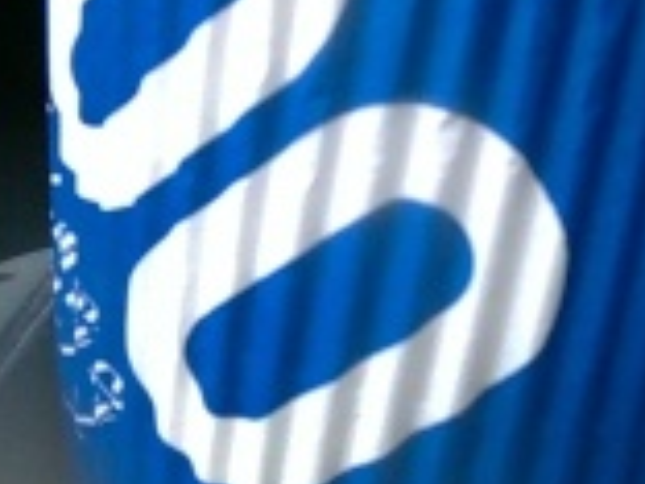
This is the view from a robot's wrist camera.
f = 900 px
> Does the surface at (31,97) appear deeper in the image than the surface at (167,213)?
Yes
> Does the surface at (88,324) appear deeper in the image than the surface at (22,6)?
No
> Tell me if the surface at (183,26) is beyond 3.6 cm from the camera.
Yes
> What's the distance from my viewpoint to the surface at (539,419) (cm)? Use a full sentence.
From the lens, the surface at (539,419) is about 5.7 cm away.
> Let me know whether the surface at (225,457) is farther from the camera than 10 cm.
No
> Say how far the surface at (31,97) is from the surface at (167,213). [cm] Use a full sentence.
The segment joining the surface at (31,97) and the surface at (167,213) has a length of 130.2 cm.
